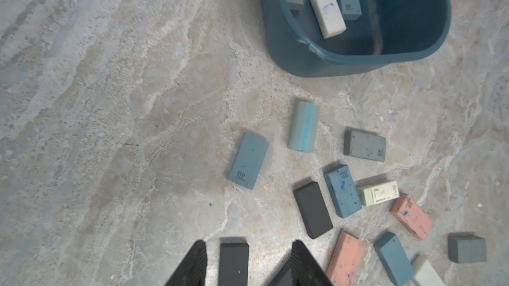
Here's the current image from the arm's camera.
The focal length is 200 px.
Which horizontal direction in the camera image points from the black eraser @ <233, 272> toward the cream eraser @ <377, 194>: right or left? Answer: right
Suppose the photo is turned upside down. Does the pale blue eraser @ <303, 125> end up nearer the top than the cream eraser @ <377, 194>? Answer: no
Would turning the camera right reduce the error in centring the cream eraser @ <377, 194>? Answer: yes
